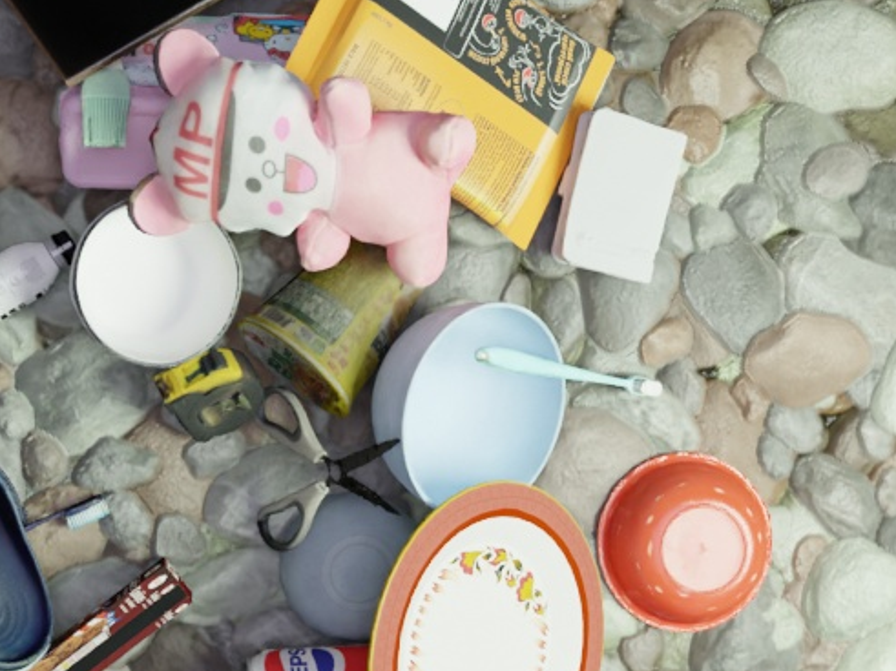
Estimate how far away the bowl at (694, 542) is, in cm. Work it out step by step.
Edges: (683, 452), (683, 632)
Actual size ~ 12.8 cm
Size in pixels = 632 - 452 = 180 px
Focal length ~ 1670 px
Depth = focal length * actual size / size in pixels = 1670 * 12.8 / 180 = 118.8 cm
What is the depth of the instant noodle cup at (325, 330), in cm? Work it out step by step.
Edges: (372, 246), (283, 385)
Actual size ~ 11.3 cm
Size in pixels = sqrt((372 - 283)**2 + (385 - 246)**2) = 165 px
Depth = focal length * actual size / size in pixels = 1670 * 11.3 / 165 = 114.4 cm
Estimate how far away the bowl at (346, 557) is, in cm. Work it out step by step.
Edges: (367, 498), (312, 631)
Actual size ~ 10.0 cm
Size in pixels = sqrt((367 - 312)**2 + (631 - 498)**2) = 144 px
Depth = focal length * actual size / size in pixels = 1670 * 10.0 / 144 = 116.0 cm
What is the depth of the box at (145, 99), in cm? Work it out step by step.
Edges: (59, 161), (305, 23)
Actual size ~ 19.6 cm
Size in pixels = sqrt((305 - 59)**2 + (161 - 23)**2) = 282 px
Depth = focal length * actual size / size in pixels = 1670 * 19.6 / 282 = 116.1 cm
